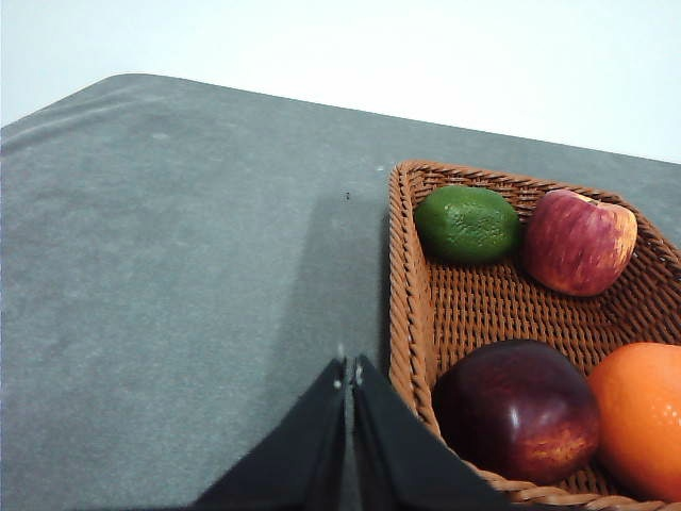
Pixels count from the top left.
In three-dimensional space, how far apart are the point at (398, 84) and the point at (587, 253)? 461 mm
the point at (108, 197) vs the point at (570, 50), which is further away the point at (570, 50)
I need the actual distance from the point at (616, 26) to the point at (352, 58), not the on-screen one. 352 mm
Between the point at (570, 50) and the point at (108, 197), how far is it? 606 mm
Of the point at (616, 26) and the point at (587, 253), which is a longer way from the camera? the point at (616, 26)
